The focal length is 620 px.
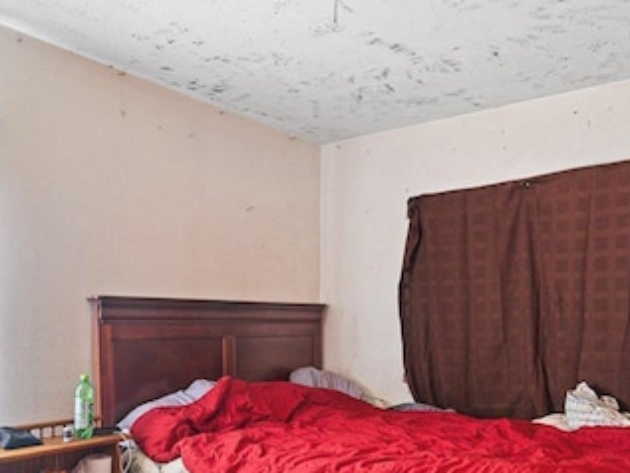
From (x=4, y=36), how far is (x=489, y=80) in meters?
2.20

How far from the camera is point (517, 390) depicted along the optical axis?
3253 mm

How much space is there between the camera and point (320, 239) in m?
4.21

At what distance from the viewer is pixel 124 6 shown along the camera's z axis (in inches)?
98.3

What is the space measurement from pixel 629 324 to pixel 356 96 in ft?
5.83

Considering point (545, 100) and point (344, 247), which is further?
point (344, 247)

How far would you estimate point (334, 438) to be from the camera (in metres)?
2.47

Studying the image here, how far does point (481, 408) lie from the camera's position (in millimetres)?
3369

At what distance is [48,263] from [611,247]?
261 cm

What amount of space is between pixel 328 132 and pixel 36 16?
6.21 feet

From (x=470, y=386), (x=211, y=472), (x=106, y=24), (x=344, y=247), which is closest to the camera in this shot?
(x=211, y=472)

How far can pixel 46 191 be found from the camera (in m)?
2.71

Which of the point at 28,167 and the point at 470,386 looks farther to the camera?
the point at 470,386

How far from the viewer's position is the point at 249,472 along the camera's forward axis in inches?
83.3

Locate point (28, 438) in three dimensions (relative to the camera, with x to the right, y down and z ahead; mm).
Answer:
(-1057, 745, 2196)

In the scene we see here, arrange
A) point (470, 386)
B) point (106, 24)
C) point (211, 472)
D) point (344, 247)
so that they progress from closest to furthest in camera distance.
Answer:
1. point (211, 472)
2. point (106, 24)
3. point (470, 386)
4. point (344, 247)

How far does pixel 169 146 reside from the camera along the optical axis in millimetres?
3305

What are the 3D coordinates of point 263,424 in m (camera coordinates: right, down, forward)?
(-0.24, 0.85, 2.73)

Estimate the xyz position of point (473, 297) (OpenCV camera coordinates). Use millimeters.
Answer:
(881, 350, 3470)

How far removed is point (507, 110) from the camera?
3.57 meters

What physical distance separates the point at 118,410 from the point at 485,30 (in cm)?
228

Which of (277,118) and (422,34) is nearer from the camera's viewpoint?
(422,34)

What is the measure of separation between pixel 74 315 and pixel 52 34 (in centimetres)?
118
